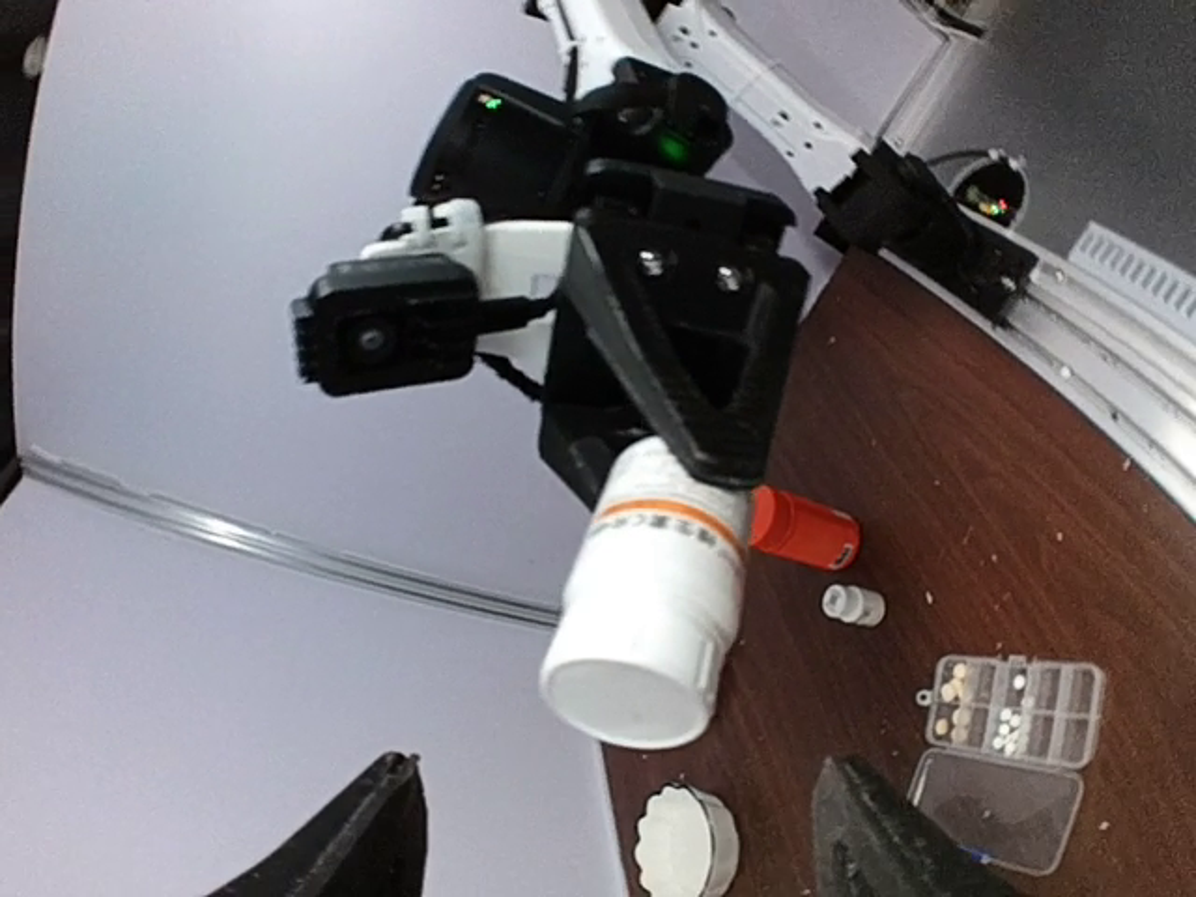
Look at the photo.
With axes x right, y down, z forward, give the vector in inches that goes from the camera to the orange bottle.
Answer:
[5.7, 1.9, 19.5]
